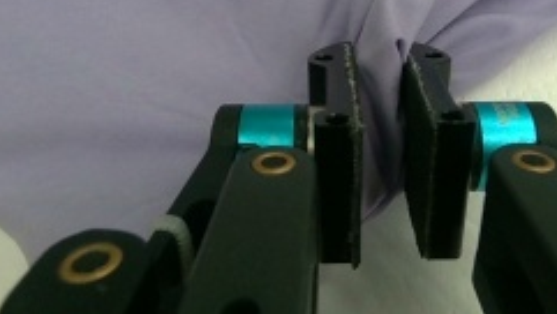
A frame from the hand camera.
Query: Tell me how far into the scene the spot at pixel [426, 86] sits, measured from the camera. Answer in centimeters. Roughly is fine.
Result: 8 centimeters
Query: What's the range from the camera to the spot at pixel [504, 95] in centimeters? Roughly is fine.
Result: 10 centimeters
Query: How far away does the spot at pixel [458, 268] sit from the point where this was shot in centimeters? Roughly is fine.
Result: 10 centimeters
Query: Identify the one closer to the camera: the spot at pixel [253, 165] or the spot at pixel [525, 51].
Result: the spot at pixel [253, 165]
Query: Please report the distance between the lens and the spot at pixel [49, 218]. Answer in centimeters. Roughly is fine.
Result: 11 centimeters
